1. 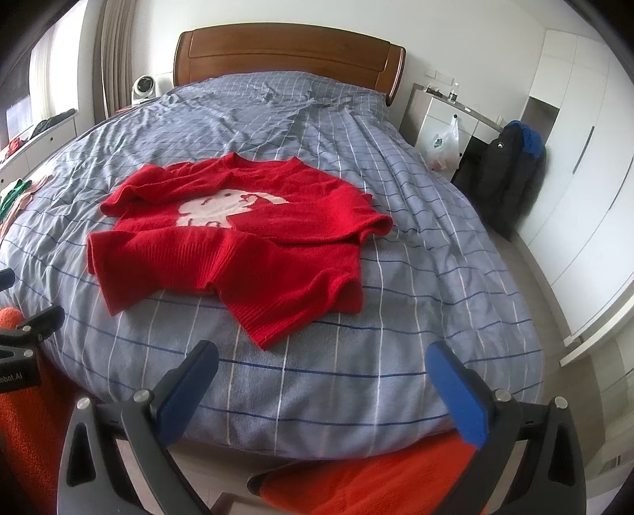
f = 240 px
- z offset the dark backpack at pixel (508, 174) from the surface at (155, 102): 34.4 centimetres.
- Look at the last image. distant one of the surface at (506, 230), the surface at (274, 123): The surface at (506, 230).
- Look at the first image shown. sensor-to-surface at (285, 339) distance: 22.3 centimetres.
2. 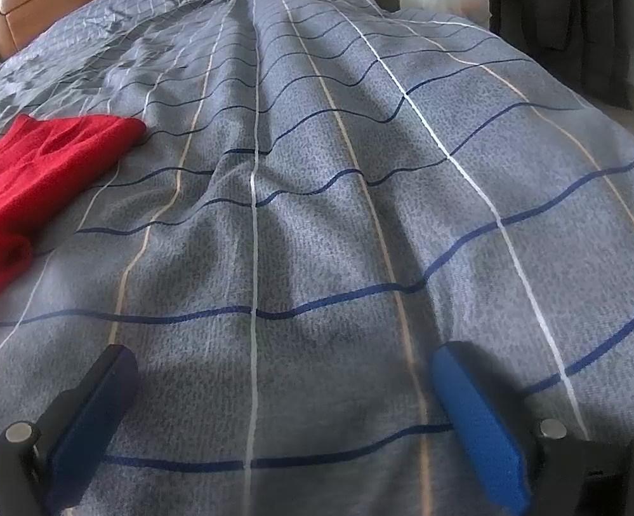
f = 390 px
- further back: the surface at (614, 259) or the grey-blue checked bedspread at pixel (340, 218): The grey-blue checked bedspread at pixel (340, 218).
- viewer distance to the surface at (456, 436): 8.4 centimetres.
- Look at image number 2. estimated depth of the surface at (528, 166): 12.3 centimetres.
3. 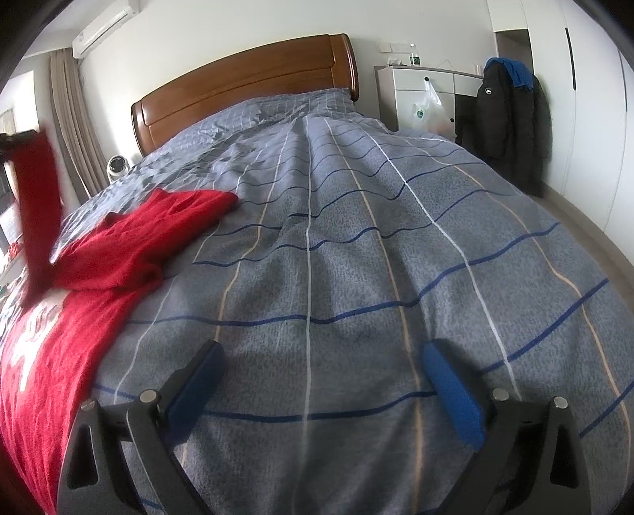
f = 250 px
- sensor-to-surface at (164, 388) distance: 6.3 centimetres.
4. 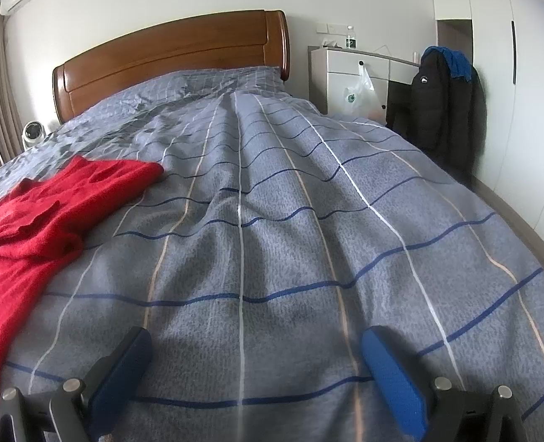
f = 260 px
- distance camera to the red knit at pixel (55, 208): 17.7 centimetres.
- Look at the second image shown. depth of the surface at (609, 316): 8.1 centimetres.
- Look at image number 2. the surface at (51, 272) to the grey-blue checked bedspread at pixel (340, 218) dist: 11.6 centimetres.
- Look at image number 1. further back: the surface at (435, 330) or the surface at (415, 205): The surface at (415, 205).
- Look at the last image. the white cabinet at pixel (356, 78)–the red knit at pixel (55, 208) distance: 150.3 centimetres.
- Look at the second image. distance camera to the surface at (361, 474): 7.9 centimetres.
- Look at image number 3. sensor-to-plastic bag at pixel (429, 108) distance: 108.1 centimetres.
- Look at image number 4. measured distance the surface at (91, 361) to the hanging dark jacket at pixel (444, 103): 168.1 centimetres.
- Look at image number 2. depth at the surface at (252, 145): 18.5 centimetres.
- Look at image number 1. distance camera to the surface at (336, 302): 23.8 centimetres.
